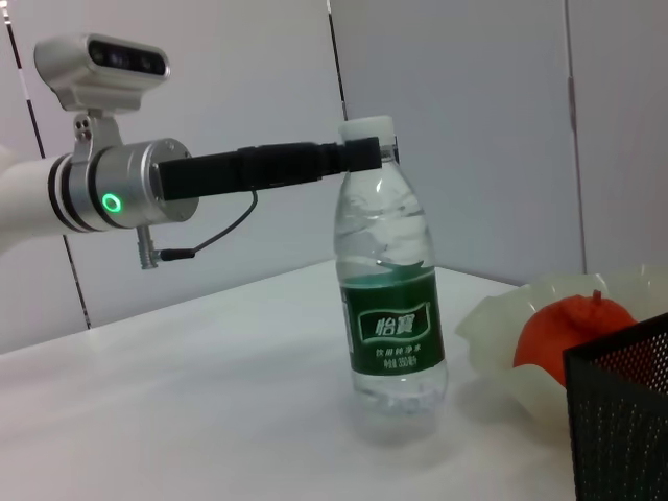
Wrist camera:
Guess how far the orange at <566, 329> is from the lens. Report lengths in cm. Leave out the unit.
41.3
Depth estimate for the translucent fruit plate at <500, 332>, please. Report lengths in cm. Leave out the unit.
46.9
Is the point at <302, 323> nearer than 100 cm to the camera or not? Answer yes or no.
Yes.
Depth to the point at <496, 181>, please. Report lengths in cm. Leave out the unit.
68.1
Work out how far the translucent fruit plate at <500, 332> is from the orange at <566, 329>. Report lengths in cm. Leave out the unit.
6.3
